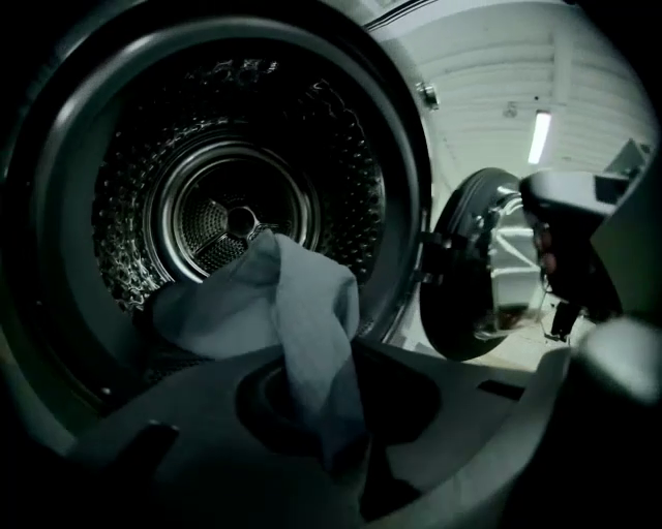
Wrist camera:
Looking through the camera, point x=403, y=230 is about 25.0 centimeters away.
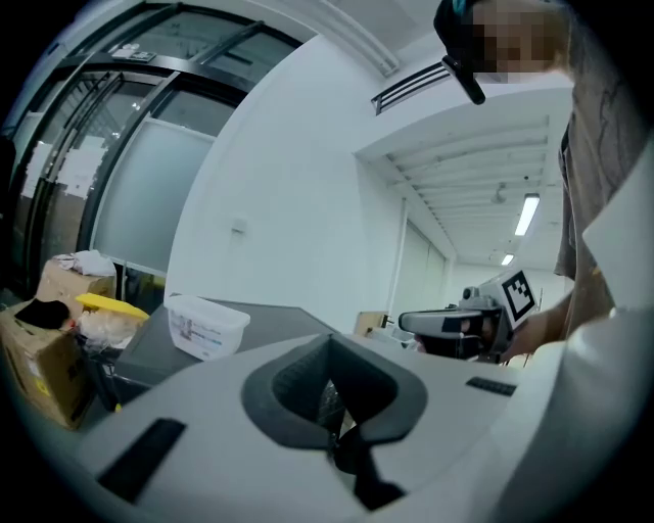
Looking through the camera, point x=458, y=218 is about 242.3 centimeters away.
